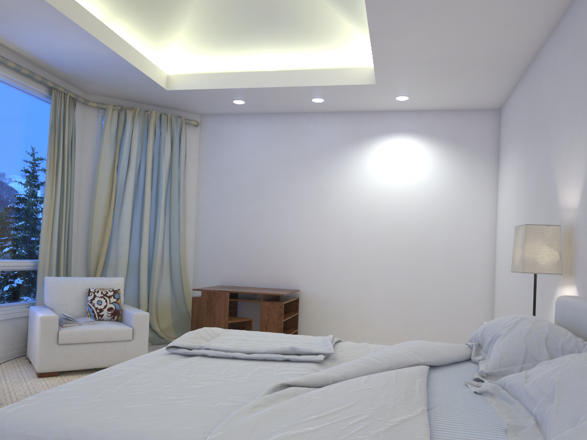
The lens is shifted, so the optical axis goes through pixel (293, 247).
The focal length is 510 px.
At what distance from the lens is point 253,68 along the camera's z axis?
483 cm

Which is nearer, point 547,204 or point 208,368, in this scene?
point 208,368

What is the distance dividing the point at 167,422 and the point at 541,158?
316cm

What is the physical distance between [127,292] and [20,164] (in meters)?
1.59

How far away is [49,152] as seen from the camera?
4.50m

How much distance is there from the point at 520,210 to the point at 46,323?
3.70m

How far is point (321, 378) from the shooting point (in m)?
1.67

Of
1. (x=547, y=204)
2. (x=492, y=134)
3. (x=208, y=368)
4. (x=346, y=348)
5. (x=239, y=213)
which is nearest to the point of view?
(x=208, y=368)

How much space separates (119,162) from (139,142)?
0.29 metres

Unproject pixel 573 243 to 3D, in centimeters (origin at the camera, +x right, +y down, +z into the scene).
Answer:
(153, -2, 277)

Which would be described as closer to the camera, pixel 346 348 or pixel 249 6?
pixel 346 348

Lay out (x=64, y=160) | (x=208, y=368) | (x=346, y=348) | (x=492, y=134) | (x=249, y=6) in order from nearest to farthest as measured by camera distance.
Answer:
(x=208, y=368), (x=346, y=348), (x=249, y=6), (x=64, y=160), (x=492, y=134)

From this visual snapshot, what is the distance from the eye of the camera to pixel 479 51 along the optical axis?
3708mm

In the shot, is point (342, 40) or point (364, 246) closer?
point (342, 40)

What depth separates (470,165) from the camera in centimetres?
510

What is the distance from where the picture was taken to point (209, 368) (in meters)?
1.86

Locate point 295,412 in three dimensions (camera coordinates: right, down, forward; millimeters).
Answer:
(5, 426, 1310)

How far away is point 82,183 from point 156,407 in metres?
4.19

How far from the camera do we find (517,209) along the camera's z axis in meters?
4.13

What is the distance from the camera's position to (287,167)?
548cm

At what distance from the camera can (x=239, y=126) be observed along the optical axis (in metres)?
5.61

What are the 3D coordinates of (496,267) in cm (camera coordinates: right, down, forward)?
(198, 20, 497)

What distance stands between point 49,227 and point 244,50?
2.37m
